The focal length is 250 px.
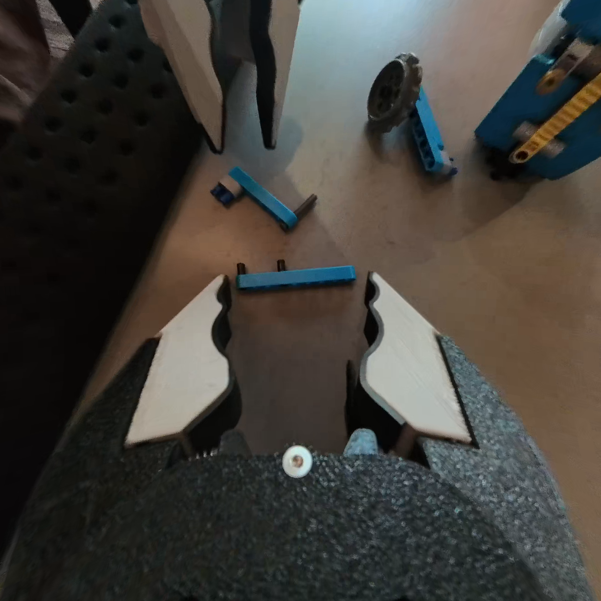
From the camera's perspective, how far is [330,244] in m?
0.160

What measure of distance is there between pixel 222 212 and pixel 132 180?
51 millimetres

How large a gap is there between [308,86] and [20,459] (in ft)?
0.918

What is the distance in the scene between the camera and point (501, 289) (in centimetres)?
15.5

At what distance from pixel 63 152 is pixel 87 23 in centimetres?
9.9

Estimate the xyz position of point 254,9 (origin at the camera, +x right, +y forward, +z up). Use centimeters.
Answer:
(-2.3, 12.7, 14.7)

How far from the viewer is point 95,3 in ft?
2.767

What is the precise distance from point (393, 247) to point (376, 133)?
8.7 centimetres

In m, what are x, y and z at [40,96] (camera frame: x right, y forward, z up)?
(-0.158, 0.154, 0.125)

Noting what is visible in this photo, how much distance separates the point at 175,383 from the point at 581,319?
0.719 feet

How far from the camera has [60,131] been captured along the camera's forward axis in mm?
149

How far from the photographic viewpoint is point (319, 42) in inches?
7.67

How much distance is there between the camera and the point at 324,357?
145 millimetres

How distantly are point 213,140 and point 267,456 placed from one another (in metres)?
0.152

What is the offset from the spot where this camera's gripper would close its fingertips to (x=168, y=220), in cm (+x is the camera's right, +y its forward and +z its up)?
(-8.3, 0.9, 3.6)

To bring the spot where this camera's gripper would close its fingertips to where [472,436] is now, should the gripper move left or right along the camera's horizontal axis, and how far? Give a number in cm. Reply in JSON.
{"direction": "right", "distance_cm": 4.2}

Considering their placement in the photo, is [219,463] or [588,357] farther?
[588,357]

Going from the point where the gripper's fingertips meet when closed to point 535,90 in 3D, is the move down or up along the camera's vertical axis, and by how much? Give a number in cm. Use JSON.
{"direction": "up", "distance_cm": 8.8}

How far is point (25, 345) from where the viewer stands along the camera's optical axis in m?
0.124

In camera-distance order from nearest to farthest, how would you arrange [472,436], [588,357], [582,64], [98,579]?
[98,579]
[472,436]
[582,64]
[588,357]

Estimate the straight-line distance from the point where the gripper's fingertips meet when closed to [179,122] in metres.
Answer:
0.122

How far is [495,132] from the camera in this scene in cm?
15.3

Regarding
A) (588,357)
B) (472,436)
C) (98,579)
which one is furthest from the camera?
(588,357)

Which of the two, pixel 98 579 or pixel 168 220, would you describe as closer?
pixel 98 579

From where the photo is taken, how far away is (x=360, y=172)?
17.1cm

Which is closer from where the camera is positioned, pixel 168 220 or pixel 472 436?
pixel 472 436

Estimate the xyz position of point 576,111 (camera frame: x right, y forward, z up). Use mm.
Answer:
(126, 116, 86)
